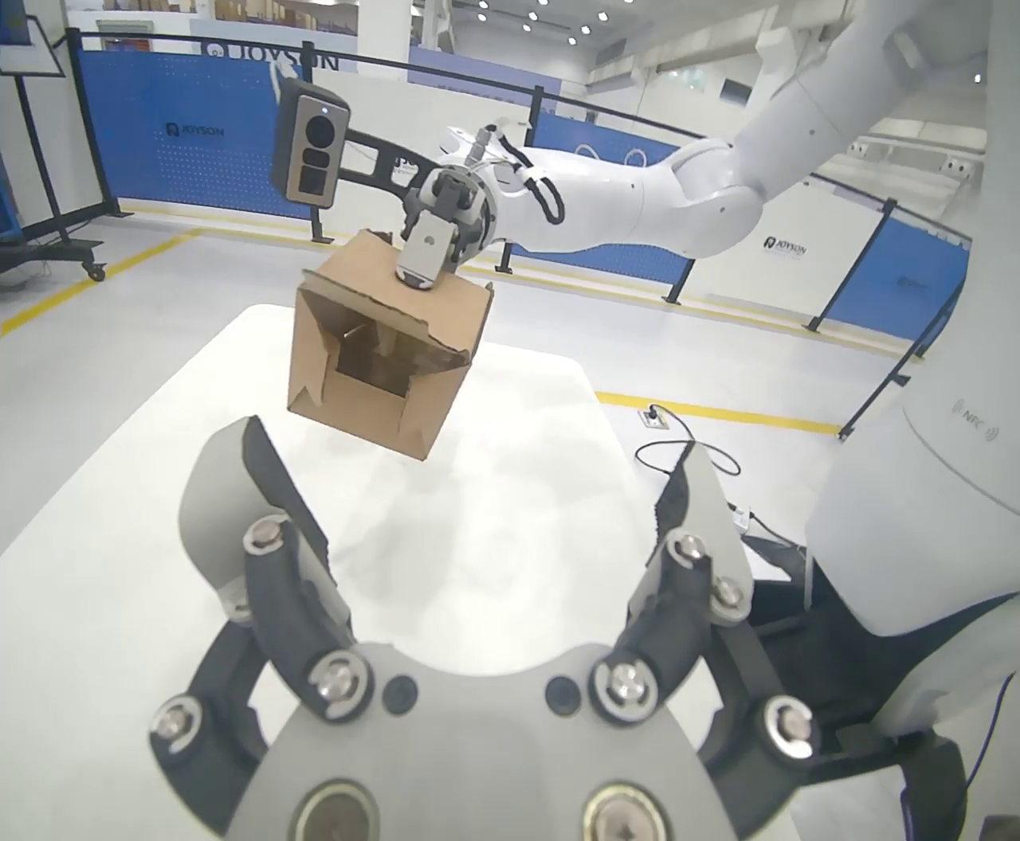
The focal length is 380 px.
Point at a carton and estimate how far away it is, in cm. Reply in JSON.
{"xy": [380, 354], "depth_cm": 20.0}
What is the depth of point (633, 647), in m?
0.064
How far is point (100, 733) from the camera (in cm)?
19.7
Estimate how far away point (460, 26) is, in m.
4.676
